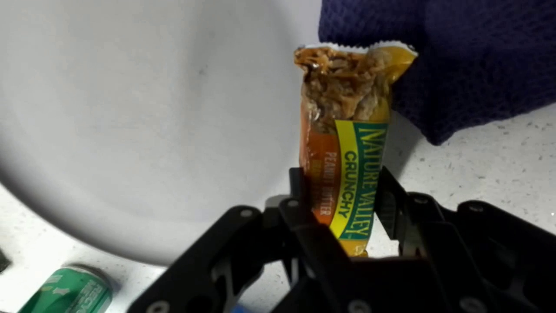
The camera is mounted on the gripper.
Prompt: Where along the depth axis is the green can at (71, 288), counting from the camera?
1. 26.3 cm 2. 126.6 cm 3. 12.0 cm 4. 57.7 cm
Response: 1

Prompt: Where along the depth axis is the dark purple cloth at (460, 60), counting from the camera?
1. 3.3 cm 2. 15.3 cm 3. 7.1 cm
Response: 2

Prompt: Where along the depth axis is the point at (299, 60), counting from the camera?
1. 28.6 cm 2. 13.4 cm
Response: 2

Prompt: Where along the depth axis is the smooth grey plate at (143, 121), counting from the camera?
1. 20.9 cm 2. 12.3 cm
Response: 1

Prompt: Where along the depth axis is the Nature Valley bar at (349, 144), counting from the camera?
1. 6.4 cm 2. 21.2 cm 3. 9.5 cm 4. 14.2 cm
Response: 4

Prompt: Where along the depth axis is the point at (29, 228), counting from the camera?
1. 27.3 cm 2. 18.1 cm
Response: 1

